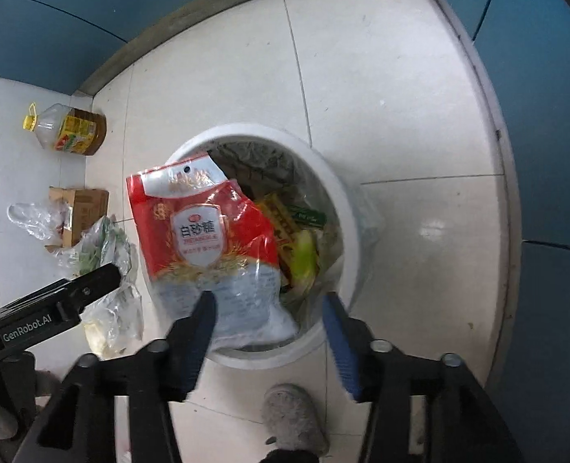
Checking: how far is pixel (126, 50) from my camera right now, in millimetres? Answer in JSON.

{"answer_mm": 562}

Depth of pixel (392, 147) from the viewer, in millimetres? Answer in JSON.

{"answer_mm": 422}

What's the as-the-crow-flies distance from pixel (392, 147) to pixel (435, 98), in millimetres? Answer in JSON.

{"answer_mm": 147}

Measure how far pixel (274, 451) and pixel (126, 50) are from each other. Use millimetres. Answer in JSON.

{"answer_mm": 1206}

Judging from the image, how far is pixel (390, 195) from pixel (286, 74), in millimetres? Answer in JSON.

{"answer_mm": 333}

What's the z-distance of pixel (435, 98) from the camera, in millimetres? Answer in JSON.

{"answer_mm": 385}

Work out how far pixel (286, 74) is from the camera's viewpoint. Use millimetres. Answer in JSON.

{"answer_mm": 479}

